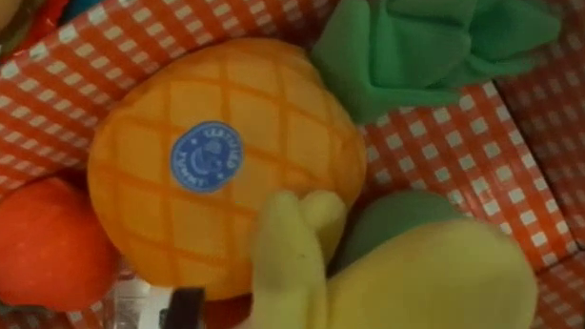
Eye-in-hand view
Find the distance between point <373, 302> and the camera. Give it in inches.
7 in

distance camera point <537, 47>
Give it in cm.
23 cm

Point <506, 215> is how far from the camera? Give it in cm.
29 cm

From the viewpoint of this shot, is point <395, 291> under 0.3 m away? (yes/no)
Yes

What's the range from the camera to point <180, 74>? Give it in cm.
23 cm

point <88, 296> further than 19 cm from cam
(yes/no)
Yes

